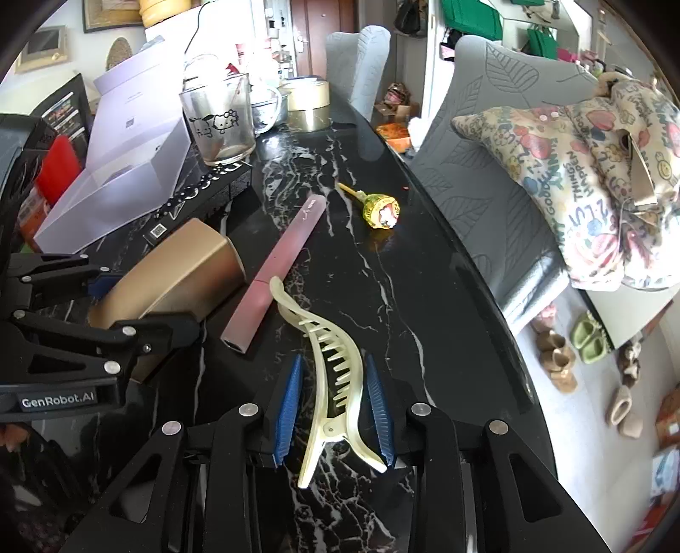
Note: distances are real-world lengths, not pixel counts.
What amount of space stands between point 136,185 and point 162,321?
19.9 cm

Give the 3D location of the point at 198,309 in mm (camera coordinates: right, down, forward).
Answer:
(-81, 11, 142)

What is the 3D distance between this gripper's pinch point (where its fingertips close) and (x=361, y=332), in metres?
0.023

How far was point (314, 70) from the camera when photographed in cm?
272.4

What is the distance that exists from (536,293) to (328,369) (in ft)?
0.909

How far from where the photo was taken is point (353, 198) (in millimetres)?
217

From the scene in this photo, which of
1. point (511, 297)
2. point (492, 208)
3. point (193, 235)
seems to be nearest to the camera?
point (193, 235)

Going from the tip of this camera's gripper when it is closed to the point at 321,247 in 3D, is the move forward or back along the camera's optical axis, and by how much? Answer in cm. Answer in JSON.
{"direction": "forward", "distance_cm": 5.3}

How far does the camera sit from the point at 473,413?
0.360 ft

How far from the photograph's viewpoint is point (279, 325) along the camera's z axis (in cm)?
14.7

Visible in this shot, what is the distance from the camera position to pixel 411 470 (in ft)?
0.316

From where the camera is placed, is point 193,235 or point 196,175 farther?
point 196,175

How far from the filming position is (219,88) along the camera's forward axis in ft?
0.639

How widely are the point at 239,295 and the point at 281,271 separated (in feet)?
0.107

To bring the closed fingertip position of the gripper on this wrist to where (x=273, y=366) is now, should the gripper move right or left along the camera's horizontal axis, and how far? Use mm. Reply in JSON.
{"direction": "left", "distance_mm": 33}

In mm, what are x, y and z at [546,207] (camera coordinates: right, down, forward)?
(200, -78, 178)

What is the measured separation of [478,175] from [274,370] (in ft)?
1.264

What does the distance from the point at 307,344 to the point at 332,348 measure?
0.024 metres

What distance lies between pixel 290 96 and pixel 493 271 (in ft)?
1.519

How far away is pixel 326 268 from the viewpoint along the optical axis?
0.170 m

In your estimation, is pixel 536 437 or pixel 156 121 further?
pixel 156 121

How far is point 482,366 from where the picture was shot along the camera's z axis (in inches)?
4.91

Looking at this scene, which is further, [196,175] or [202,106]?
[196,175]

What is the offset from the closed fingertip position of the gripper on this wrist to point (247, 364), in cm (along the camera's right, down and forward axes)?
(-4.8, 0.3, 0.4)

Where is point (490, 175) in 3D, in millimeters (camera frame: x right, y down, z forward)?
(228, -168, 306)

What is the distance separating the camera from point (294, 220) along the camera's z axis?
182mm

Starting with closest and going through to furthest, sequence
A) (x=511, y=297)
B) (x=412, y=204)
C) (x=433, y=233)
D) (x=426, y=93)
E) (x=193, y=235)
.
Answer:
(x=193, y=235), (x=433, y=233), (x=412, y=204), (x=511, y=297), (x=426, y=93)
